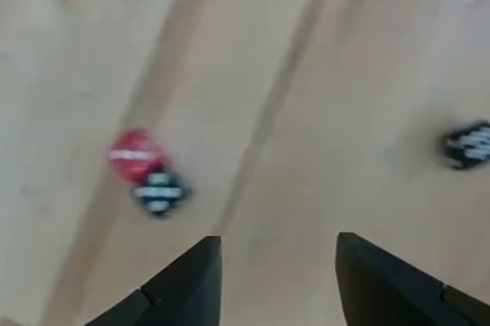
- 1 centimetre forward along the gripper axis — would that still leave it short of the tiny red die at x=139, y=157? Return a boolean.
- true
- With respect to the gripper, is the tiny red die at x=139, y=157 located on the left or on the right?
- I'm going with left.
